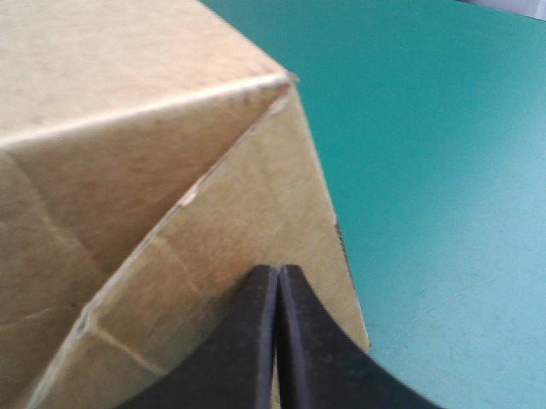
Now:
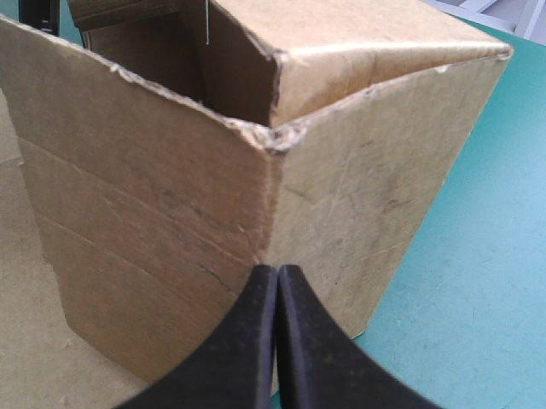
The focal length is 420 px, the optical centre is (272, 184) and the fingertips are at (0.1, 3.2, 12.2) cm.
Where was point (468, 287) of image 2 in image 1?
[445, 323]
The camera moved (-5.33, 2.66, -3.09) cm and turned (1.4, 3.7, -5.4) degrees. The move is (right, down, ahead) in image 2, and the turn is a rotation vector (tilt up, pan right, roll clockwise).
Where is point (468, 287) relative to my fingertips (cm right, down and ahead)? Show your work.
In image 1: (445, 323)
Lens distortion: small
Corrected for the turn = (445, 323) rotated by (-1.4, -3.7, 5.4) degrees = (401, 345)
Disparity in x = 401 - 468 = -67 px
Pixels from centre = 401 - 272 = 129 px
Depth = (focal length * move right - pixels from centre * move ahead) / disparity = (420 * (-5.33) - 129 * (-3.09)) / (-67) = (-2238.6 - (-398.61)) / (-67) = -1839.99 / (-67) = 27.5 cm
Right of the camera = (x - centre x) * depth / focal length = (468 - 272) * 27.5 / 420 = 12.8 cm
Down from the camera = (y - centre y) * depth / focal length = (287 - 184) * 27.5 / 420 = 6.7 cm
Offset = (right, down, depth) - fingertips = (12.8, 6.7, 27.5) - (0.1, 3.2, 12.2) = (12.7, 3.5, 15.3) cm
Between the fingers? no
